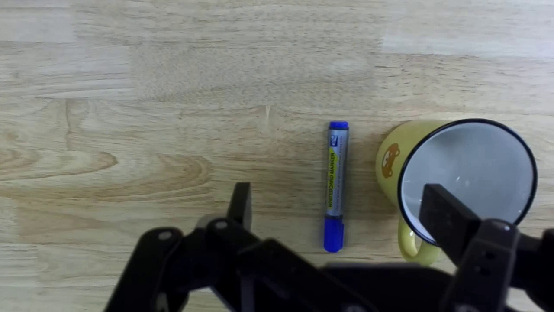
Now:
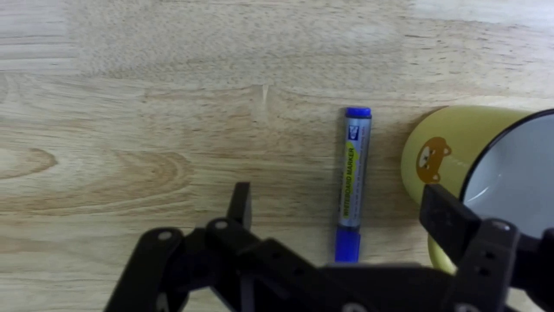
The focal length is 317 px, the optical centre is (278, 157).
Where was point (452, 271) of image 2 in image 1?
[413, 251]
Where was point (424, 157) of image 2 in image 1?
[385, 159]
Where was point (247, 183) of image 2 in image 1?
on the gripper
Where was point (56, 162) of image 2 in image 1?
[117, 162]
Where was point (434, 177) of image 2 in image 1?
[389, 172]
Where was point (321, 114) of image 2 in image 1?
[311, 127]
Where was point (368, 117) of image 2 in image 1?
[346, 128]
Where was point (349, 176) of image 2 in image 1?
[331, 174]
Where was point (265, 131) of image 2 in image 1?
[268, 140]
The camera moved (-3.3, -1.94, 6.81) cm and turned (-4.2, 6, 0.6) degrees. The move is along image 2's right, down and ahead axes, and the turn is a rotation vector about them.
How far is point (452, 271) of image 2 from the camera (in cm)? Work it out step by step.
Match in image 1: (413, 251)
Lens distortion: small
With the camera's turn undone = (413, 251) rotated by (4.2, -6, -0.6) degrees = (374, 222)
Parallax in x = 374 - 452 = -78 px
Pixels from centre = 374 - 278 = 96 px
Depth = (focal length * move right - pixels from centre * move ahead) / parallax = (317 * (-3.3) - 96 * 6.81) / (-78) = (-1046.1 - 653.76) / (-78) = -1699.86 / (-78) = 21.8 cm
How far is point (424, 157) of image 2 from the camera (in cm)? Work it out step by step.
Match in image 1: (385, 159)
Lens distortion: small
With the camera's turn undone = (385, 159) rotated by (4.2, -6, -0.6) degrees = (349, 135)
Parallax in x = 349 - 424 = -75 px
Pixels from centre = 349 - 278 = 71 px
Depth = (focal length * move right - pixels from centre * move ahead) / parallax = (317 * (-3.3) - 71 * 6.81) / (-75) = (-1046.1 - 483.51) / (-75) = -1529.61 / (-75) = 20.4 cm
